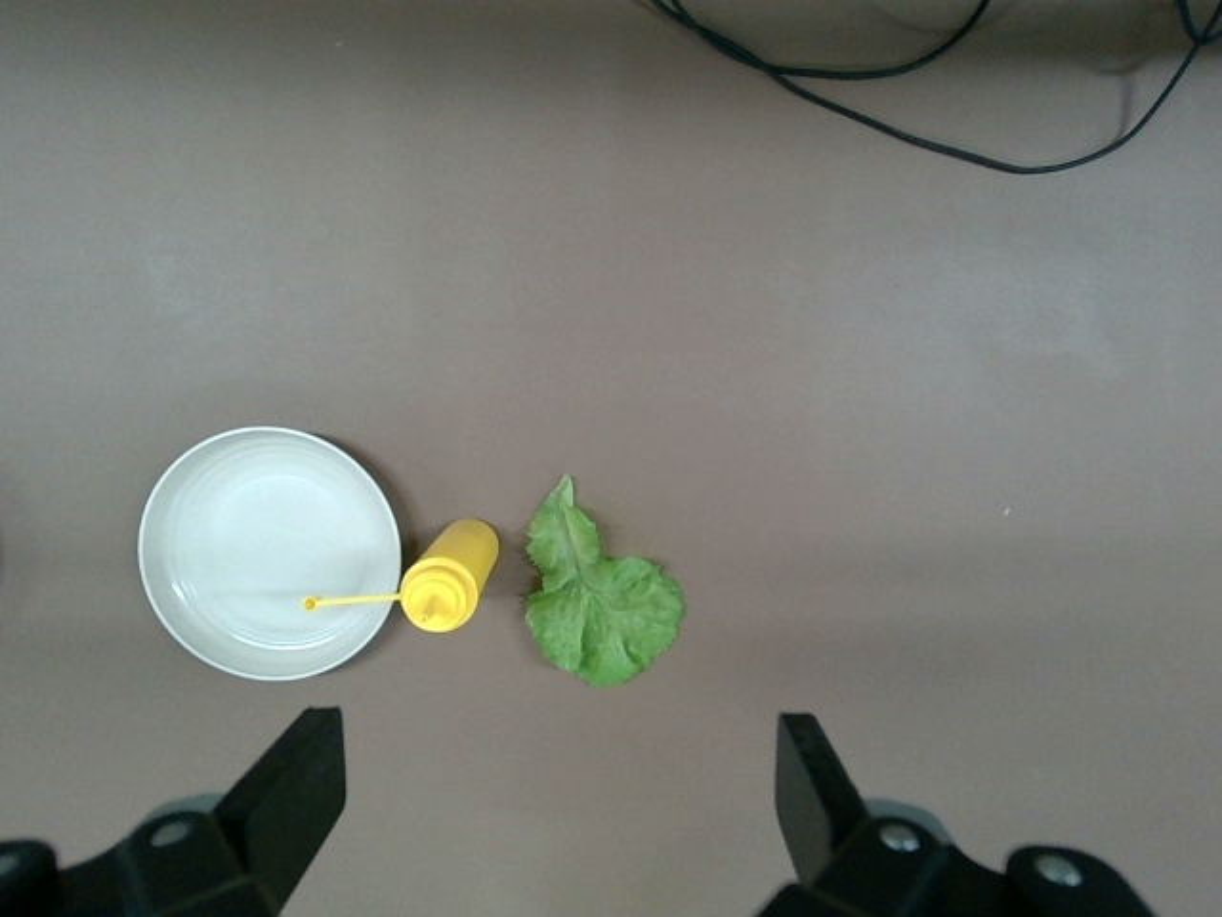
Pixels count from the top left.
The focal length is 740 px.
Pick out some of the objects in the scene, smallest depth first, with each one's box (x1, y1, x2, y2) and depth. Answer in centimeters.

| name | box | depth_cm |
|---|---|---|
| yellow squeeze bottle | [399, 520, 498, 632] | 44.4 |
| white plate | [137, 428, 401, 680] | 57.9 |
| green lettuce leaf | [525, 476, 684, 688] | 59.1 |

